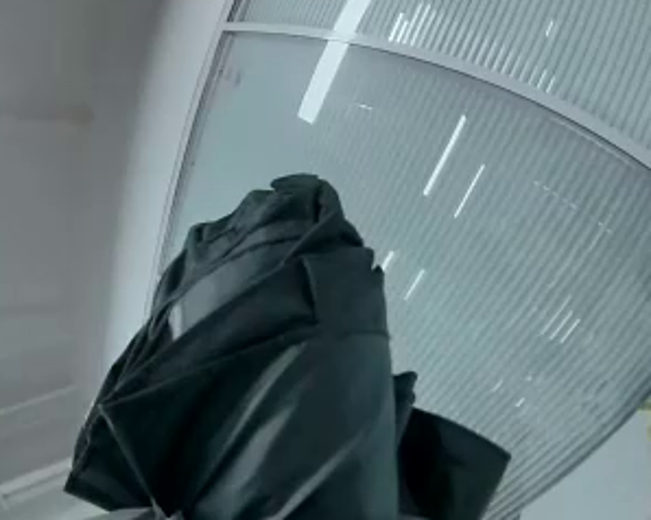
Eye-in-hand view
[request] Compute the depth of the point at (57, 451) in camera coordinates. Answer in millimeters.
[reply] Somewhere near 2186mm.
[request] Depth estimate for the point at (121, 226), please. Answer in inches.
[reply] 69in.
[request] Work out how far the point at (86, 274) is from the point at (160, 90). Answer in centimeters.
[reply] The distance is about 150cm.
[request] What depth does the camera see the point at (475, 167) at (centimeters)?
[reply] Maybe 78cm.
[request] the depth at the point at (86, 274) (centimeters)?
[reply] Estimated at 213cm.
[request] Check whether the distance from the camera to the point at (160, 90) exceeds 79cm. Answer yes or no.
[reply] yes
